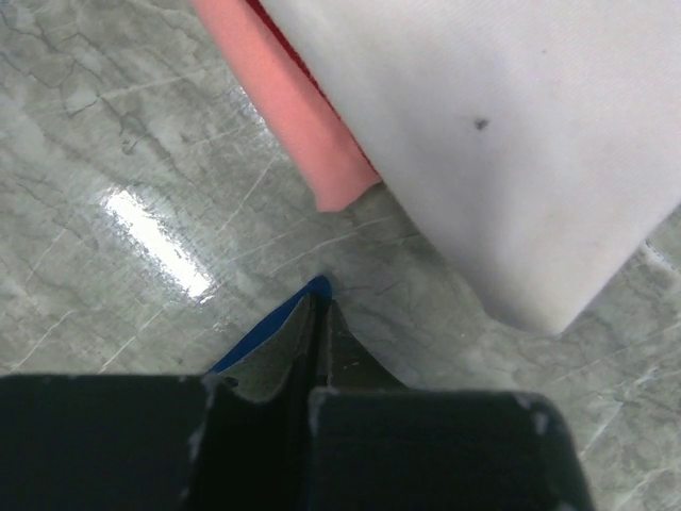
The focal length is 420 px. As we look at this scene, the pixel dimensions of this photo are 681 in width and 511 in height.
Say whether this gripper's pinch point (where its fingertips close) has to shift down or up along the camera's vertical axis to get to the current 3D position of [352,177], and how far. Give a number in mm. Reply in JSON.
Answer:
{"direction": "up", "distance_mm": 42}

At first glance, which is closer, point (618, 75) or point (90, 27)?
point (618, 75)

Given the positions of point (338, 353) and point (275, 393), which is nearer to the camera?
point (275, 393)

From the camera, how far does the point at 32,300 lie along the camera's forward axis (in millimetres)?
149

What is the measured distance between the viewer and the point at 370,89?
0.229ft

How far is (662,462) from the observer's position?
178 millimetres

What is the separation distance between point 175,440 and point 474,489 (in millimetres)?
22

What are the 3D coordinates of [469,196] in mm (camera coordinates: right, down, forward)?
(23, -11, 72)

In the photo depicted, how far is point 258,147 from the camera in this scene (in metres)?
0.143

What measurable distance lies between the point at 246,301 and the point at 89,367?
6.5 cm

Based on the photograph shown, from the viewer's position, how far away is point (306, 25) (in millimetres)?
69

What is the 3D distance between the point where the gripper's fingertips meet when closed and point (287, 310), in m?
0.014

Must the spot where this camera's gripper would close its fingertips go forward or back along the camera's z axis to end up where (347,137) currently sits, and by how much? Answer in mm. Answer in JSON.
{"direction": "back", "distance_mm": 28}

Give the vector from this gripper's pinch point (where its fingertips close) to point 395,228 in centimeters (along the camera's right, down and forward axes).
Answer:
(2.6, -2.9, 0.2)

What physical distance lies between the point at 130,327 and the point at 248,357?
0.278 ft

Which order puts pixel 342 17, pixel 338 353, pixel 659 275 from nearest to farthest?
pixel 342 17, pixel 338 353, pixel 659 275

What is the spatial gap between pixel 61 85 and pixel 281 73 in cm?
7.8

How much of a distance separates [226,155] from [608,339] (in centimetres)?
16.3

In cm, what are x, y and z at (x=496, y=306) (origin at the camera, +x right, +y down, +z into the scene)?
(3.0, 0.9, 8.0)

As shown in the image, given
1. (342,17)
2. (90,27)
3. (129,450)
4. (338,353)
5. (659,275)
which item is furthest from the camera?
(659,275)

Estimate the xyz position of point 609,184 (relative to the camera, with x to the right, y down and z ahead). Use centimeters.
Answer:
(4.8, -1.3, 7.3)

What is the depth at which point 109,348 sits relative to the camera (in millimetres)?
154

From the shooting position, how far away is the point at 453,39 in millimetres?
67

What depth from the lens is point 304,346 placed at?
0.322ft

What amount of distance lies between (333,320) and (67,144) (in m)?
0.109

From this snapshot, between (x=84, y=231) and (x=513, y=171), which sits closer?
(x=513, y=171)

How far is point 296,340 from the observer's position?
0.101 metres
